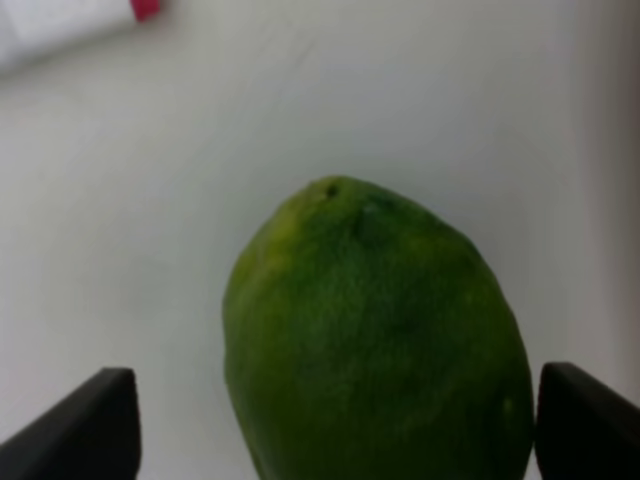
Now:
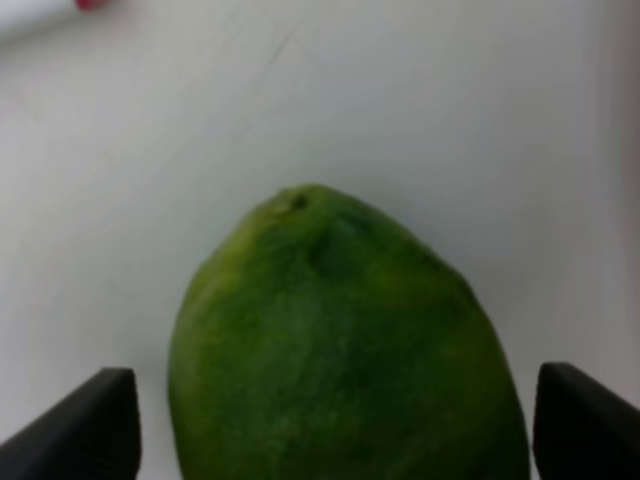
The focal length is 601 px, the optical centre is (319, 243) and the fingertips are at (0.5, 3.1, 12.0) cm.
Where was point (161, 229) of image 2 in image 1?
[191, 210]
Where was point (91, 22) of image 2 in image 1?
[146, 31]
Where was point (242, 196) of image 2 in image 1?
[262, 182]
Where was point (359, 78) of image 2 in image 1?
[366, 79]
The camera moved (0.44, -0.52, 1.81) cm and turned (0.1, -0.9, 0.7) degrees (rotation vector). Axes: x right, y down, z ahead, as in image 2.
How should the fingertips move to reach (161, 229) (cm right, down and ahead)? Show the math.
Match in image 1: (191, 210)
Lens distortion: small
With the camera's turn undone = (191, 210) rotated by (-0.1, 0.9, -0.7) degrees = (200, 213)
Disparity in x = 200 - 161 = 39 px
Pixels from centre = 200 - 319 = -119 px
Depth = (focal length * move right - pixels from centre * move ahead) / disparity = (601 * 0.44 - (-119) * 1.81) / 39 = (264.44 - (-215.39)) / 39 = 479.83 / 39 = 12.3 cm
Right of the camera = (x - centre x) * depth / focal length = (161 - 319) * 12.3 / 601 = -3.2 cm
Down from the camera = (y - centre y) * depth / focal length = (229 - 243) * 12.3 / 601 = -0.3 cm
Offset = (right, down, depth) - fingertips = (-3.2, -0.3, 12.3) - (0.5, 3.1, 12.0) = (-3.7, -3.4, 0.3) cm
Between the fingers? no
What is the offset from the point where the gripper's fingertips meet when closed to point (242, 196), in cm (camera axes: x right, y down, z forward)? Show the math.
Match in image 1: (262, 182)
Lens distortion: small
With the camera's turn undone = (262, 182) rotated by (-0.1, 0.9, -0.7) degrees = (271, 184)
Disparity in x = 271 - 242 = 29 px
Pixels from centre = 271 - 319 = -48 px
Depth = (focal length * move right - pixels from centre * move ahead) / disparity = (601 * 0.44 - (-48) * 1.81) / 29 = (264.44 - (-86.88)) / 29 = 351.32 / 29 = 12.1 cm
Right of the camera = (x - centre x) * depth / focal length = (242 - 319) * 12.1 / 601 = -1.6 cm
Down from the camera = (y - centre y) * depth / focal length = (196 - 243) * 12.1 / 601 = -0.9 cm
Offset = (right, down, depth) - fingertips = (-1.6, -0.9, 12.1) - (0.5, 3.1, 12.0) = (-2.1, -4.0, 0.1) cm
Between the fingers? no
